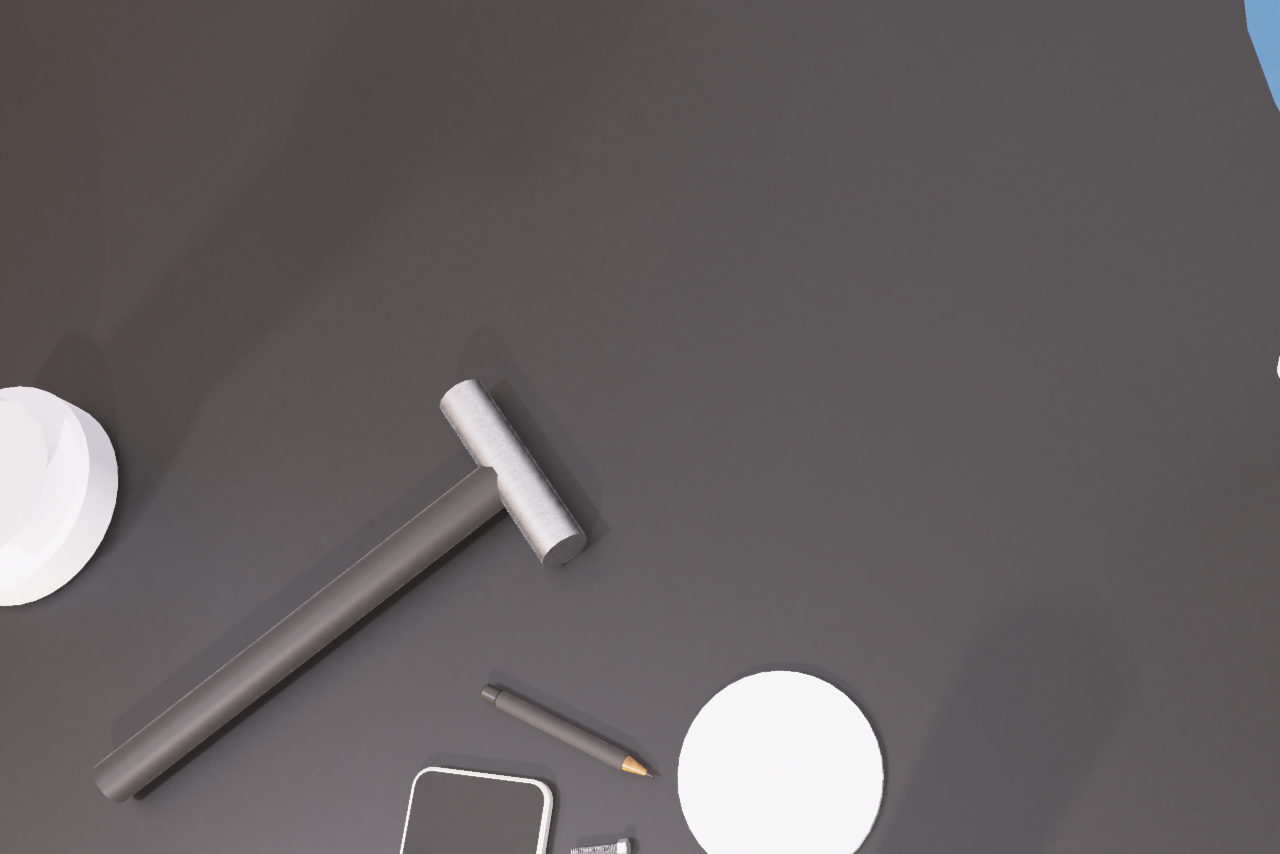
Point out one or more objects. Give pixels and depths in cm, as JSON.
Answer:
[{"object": "hammer", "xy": [364, 587], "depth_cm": 81.3}, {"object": "pen", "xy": [562, 730], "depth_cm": 77.0}]

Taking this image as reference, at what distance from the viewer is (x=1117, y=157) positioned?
78.4 cm

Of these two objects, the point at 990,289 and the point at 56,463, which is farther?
the point at 56,463

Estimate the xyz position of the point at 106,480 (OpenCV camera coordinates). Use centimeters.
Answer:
(-30.8, 3.1, 89.8)

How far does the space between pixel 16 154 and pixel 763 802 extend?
657 millimetres

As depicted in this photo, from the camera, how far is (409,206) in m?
0.911

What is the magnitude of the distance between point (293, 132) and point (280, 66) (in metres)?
0.051

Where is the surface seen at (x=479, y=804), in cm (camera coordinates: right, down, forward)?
(-8.0, 18.7, 77.2)

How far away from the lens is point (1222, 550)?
0.708m

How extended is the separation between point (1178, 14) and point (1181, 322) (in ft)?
0.559

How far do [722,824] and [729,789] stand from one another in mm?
17

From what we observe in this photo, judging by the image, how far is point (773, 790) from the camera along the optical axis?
0.733 metres

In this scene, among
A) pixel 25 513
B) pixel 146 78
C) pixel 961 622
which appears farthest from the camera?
pixel 146 78

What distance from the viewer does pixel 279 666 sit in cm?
81.8

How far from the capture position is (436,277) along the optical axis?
2.918 ft

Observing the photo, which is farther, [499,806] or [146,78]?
[146,78]

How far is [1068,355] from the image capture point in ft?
2.492

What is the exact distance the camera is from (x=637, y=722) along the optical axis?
76.8cm
